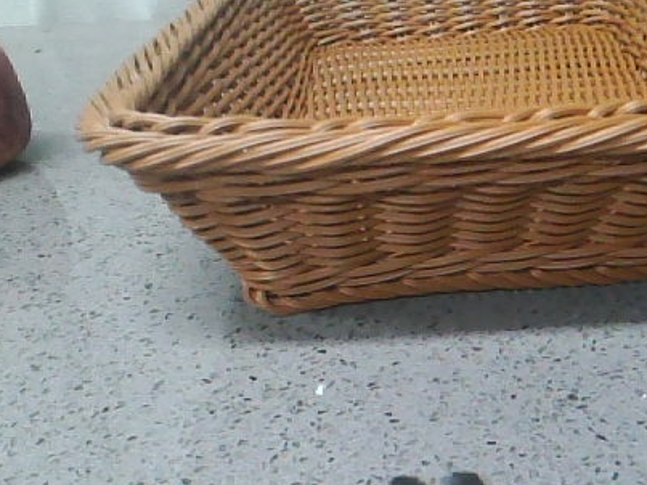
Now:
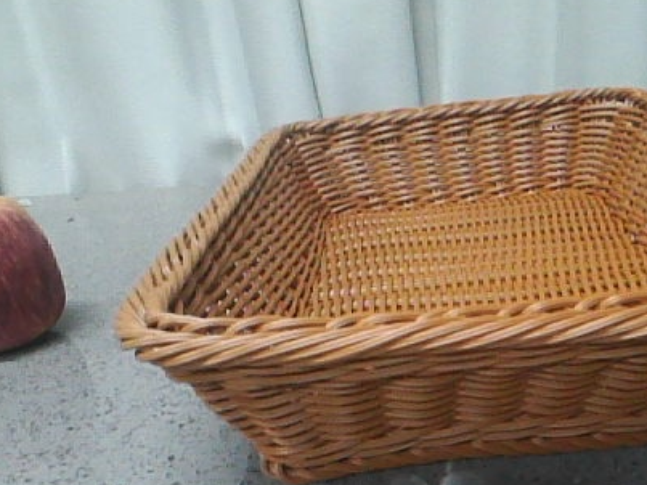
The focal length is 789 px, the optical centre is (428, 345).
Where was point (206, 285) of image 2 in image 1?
[179, 99]
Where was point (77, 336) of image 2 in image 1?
[46, 166]
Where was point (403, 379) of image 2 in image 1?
[396, 196]
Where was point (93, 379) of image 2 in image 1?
[65, 208]
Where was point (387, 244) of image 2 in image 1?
[379, 78]
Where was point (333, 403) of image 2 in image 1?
[319, 223]
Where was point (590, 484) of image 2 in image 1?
[589, 317]
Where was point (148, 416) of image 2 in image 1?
[123, 246]
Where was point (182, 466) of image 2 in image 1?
[160, 294]
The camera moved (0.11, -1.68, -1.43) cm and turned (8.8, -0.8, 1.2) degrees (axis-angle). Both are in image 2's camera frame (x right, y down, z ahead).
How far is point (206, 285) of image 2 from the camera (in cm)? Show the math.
In image 1: (179, 99)
Lens distortion: small
Corrected for the turn = (179, 99) rotated by (-8.8, 0.8, -1.2) degrees = (196, 232)
Disparity in y = 232 − 285 = -53 px
Pixels from centre = 232 − 345 = -113 px
Depth = (focal length × move down − pixels from centre × move ahead) ÷ disparity = (789 × (-1.68) − (-113) × (-1.43)) ÷ (-53) = (-1325.52 − 161.59) ÷ (-53) = -1487.11 ÷ (-53) = 28.1 cm
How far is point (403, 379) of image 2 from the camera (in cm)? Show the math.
In image 1: (396, 196)
Lens distortion: small
Corrected for the turn = (396, 196) rotated by (-8.8, 0.8, -1.2) degrees = (406, 320)
Disparity in y = 320 − 379 = -59 px
Pixels from centre = 320 − 345 = -25 px
Depth = (focal length × move down − pixels from centre × move ahead) ÷ disparity = (789 × (-1.68) − (-25) × (-1.43)) ÷ (-59) = (-1325.52 − 35.75) ÷ (-59) = -1361.27 ÷ (-59) = 23.1 cm
